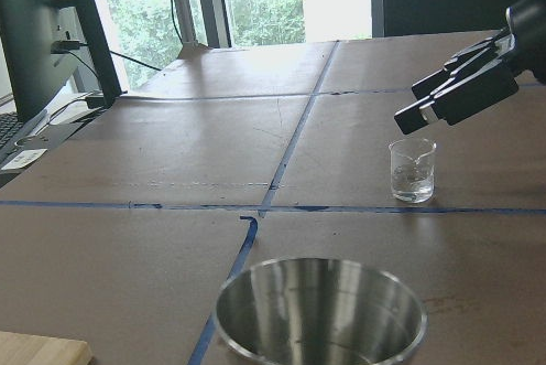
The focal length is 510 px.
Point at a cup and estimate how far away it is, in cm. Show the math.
Position in the image: (411, 153)
Edges: (391, 170), (433, 170)
Size in pixels = 433 − 391 = 42 px
Real size ≈ 4.4 cm
Depth = focal length × real size / size in pixels = 510 × 4.4 / 42 = 53.4 cm
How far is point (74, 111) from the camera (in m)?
1.303
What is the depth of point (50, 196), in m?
0.691
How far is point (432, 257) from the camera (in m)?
0.480
